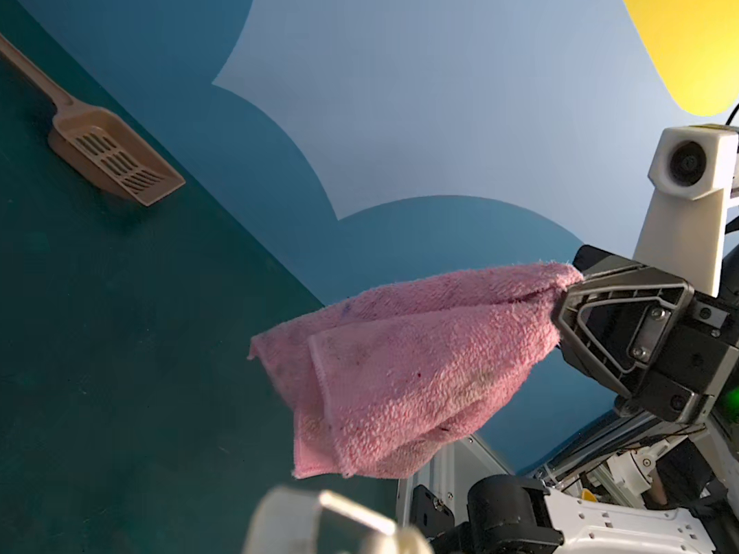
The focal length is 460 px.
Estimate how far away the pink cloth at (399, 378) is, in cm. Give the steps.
Actual size ≈ 13.2 cm
Endpoints: (294, 418), (551, 322)
Size in pixels = √((551 - 294)² + (418 - 322)²) = 274 px
Depth = focal length · actual size / size in pixels = 460 · 13.2 / 274 = 22.2 cm
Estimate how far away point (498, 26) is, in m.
0.516
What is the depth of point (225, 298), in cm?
47.8
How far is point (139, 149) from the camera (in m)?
0.468
